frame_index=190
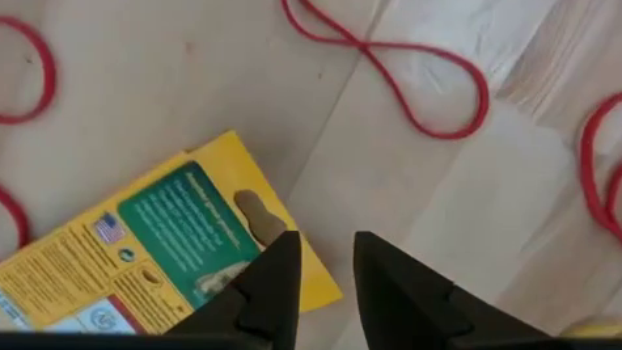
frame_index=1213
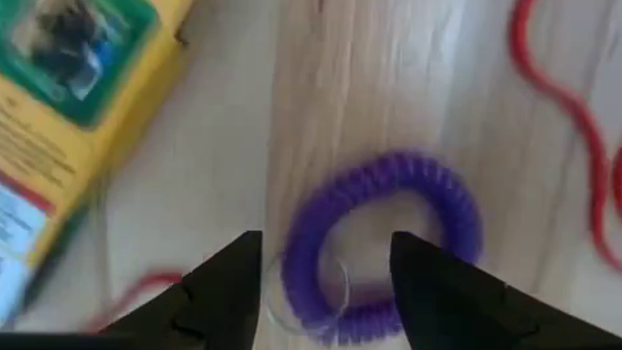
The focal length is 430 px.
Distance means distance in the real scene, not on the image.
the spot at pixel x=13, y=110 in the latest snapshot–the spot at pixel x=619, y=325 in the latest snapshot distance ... 17.2 cm
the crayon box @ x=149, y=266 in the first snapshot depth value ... 14.4 cm
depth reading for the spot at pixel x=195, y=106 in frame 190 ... 13.8 cm
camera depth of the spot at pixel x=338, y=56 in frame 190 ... 13.3 cm
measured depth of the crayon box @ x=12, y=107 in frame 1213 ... 9.5 cm
